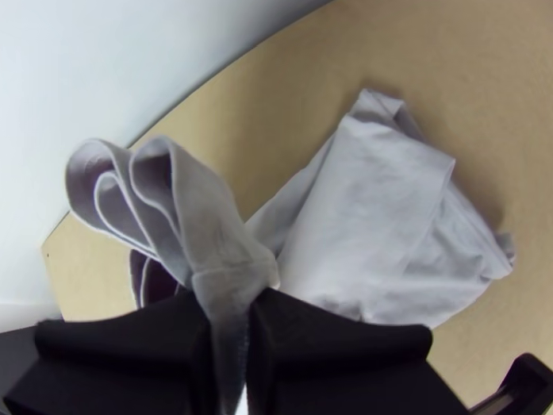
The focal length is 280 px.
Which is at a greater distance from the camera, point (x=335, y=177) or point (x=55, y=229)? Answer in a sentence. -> Point (x=55, y=229) is more distant.
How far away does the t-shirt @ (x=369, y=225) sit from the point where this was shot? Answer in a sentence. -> Its depth is about 21.9 centimetres.
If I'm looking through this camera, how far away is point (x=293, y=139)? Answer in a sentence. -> It's 25.6 centimetres away.
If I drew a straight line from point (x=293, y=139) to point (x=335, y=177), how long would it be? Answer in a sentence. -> My estimate is 5.9 centimetres.
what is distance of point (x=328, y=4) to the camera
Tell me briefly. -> Somewhere near 25.2 centimetres.
